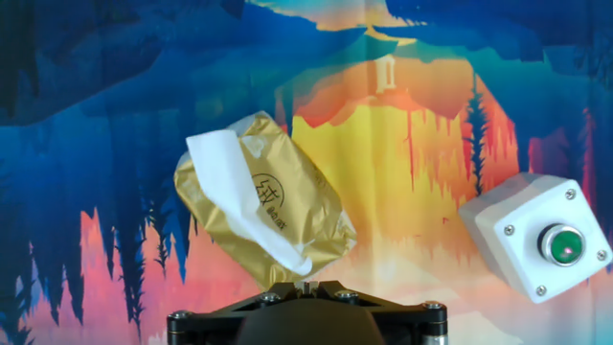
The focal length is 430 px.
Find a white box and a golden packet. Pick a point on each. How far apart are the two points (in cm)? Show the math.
White box: at (536, 235), depth ≈ 31.5 cm
Golden packet: at (263, 207), depth ≈ 32.1 cm
Difference across the image ≈ 20.0 cm
Depth difference = 32.1 - 31.5 = 0.6 cm
Distance = √(difference across the image² + depth difference²) = √(20.0² + 0.6²) = 20.0 cm
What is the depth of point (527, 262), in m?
0.318
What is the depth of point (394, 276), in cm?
38.8
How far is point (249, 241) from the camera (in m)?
0.337
